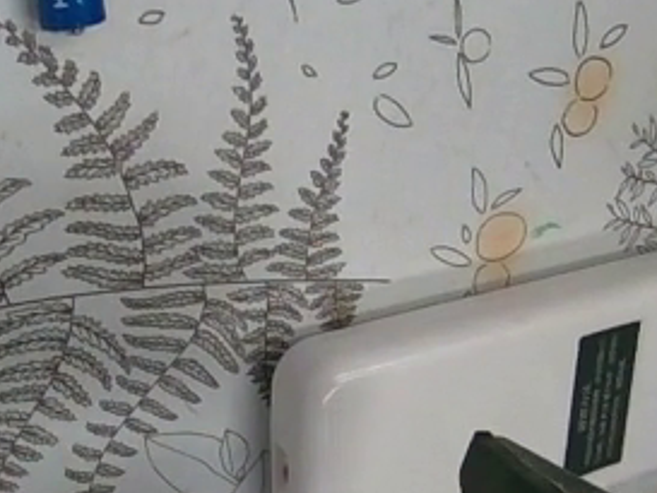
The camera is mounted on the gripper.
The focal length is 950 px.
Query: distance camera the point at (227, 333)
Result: 180 millimeters
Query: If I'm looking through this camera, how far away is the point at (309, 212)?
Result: 181 millimeters
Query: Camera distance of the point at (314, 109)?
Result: 175 millimeters
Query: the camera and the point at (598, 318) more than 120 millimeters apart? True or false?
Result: true
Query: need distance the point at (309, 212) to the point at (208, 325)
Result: 29 millimeters
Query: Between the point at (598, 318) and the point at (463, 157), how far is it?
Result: 44 millimeters
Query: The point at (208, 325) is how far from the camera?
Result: 178 millimeters
